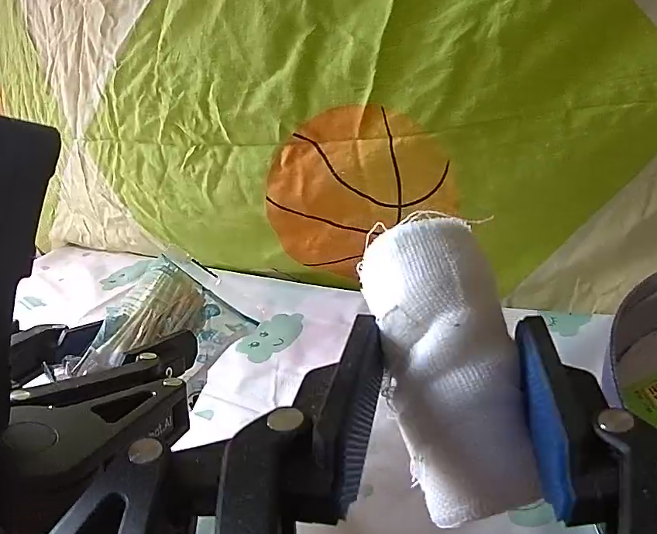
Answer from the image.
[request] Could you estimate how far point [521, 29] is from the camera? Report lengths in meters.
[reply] Approximately 0.234 meters
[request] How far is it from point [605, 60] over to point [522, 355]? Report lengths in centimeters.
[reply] Approximately 21.9 centimeters
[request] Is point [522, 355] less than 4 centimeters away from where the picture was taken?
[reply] No
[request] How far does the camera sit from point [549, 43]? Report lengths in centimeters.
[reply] Approximately 23.2 centimeters
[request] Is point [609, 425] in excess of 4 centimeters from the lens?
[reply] Yes
